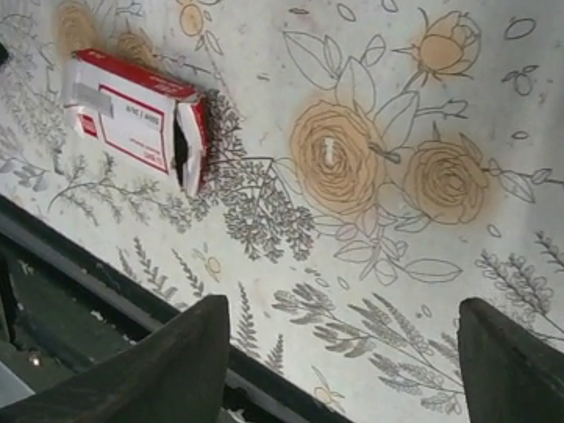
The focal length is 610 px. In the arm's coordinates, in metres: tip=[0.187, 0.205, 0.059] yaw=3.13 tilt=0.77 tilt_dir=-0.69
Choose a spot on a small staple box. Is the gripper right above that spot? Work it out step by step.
Small staple box: at (144, 116)
Spot straight below the gripper: (452, 236)
Gap right in the image ≈ -0.124 m
Gap up in the image ≈ 0.024 m
Image right, in the arm's axes = (cos(yaw), sin(yaw)) = (cos(3.13), sin(3.13)) = (-1.000, 0.012)
Image up, in the arm's axes = (-sin(yaw), cos(yaw)) = (-0.012, -1.000)
Move = gap right * image right + gap up * image up = -0.124 * (-1.000, 0.012) + 0.024 * (-0.012, -1.000) = (0.124, -0.025) m
Goal = tip + move = (0.187, 0.205) + (0.124, -0.025) = (0.311, 0.180) m
Distance to move = sqrt(0.124^2 + (-0.025)^2) = 0.126 m
Lined up (within 0.02 m)? 0.126 >= 0.02, so no
